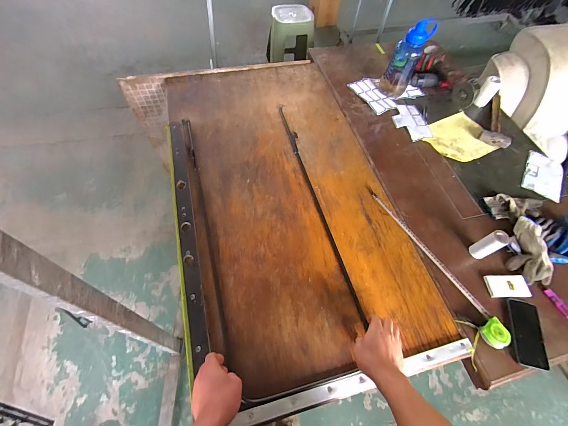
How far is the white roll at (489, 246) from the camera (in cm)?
75.8
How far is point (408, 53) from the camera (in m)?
1.022
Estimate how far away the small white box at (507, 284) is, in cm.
74.3
